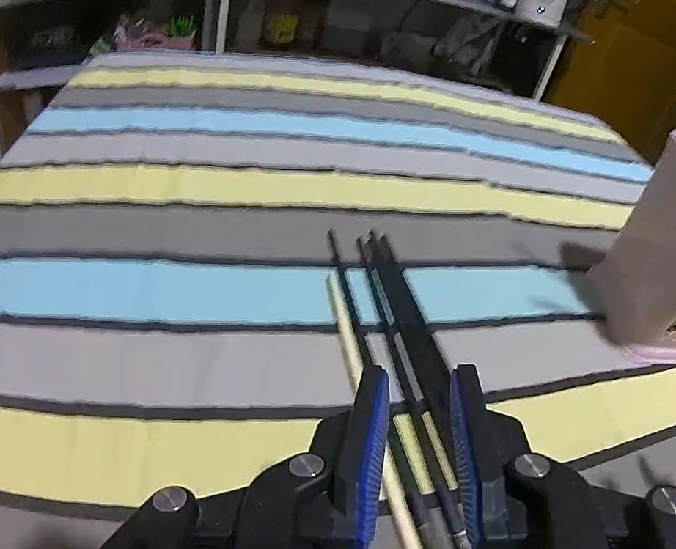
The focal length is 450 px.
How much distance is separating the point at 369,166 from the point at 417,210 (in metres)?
0.064

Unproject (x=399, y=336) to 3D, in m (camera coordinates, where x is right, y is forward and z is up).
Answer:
(0.035, 0.259, -0.036)

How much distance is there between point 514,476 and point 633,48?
1797 millimetres

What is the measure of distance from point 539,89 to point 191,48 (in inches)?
42.29

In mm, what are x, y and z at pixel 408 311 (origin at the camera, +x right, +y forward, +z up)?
(43, 273, -23)

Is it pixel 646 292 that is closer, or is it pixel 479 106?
pixel 646 292

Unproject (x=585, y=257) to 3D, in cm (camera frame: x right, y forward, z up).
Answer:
(20.8, 34.0, 1.4)

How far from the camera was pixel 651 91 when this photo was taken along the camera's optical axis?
1.395 meters

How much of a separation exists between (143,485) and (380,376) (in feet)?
0.465

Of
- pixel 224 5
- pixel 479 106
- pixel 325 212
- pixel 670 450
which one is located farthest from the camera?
pixel 224 5

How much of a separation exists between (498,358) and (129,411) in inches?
8.26

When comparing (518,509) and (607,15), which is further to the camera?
(607,15)

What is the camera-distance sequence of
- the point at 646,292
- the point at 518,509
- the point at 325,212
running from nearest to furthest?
the point at 518,509, the point at 646,292, the point at 325,212

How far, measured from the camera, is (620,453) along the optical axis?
0.698 feet

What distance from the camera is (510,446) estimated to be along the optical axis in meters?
0.082

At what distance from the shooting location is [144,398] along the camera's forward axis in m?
0.208

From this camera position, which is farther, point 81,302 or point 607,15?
point 607,15

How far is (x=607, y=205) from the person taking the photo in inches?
16.18

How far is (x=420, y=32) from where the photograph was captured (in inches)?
55.55

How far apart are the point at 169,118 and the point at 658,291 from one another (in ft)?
1.412

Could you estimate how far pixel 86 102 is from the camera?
391 mm

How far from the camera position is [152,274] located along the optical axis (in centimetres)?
26.2

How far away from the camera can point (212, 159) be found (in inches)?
13.84
